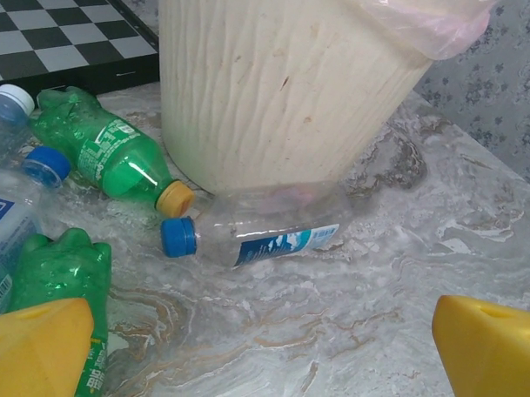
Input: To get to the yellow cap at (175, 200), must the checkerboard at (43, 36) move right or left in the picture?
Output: Right
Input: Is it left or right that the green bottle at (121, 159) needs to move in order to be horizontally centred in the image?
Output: Right
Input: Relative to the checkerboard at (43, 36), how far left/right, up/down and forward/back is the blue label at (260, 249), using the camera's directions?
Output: Right by 23.5 cm, down by 21.4 cm, back by 9.9 cm
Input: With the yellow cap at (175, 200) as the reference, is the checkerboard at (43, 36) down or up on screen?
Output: Up
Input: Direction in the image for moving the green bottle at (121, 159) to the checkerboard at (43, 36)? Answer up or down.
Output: Up
